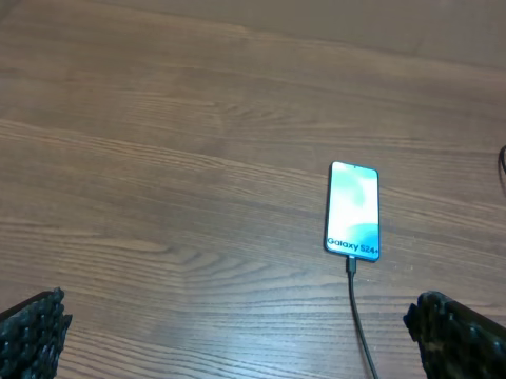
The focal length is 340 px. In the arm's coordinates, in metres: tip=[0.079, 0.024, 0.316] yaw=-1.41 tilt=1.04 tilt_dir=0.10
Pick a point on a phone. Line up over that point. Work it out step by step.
Phone: pixel (352, 212)
Going straight down, the gripper lands: below the image
Error right in the image ≈ 0.215 m
Error up in the image ≈ 0.224 m
Image right, in the arm's axes = (cos(yaw), sin(yaw)) = (cos(-1.41), sin(-1.41)) = (0.160, -0.987)
Image up, in the arm's axes = (-sin(yaw), cos(yaw)) = (0.987, 0.160)
Move = error right · image right + error up · image up = 0.215 · (0.160, -0.987) + 0.224 · (0.987, 0.160) = (0.255, -0.176) m
Target = tip + move = (0.079, 0.024) + (0.255, -0.176) = (0.334, -0.152) m
Length of the move = √(0.255² + (-0.176)²) = 0.310 m
Lined up already (within 0.02 m)? 0.310 ≥ 0.02, so no
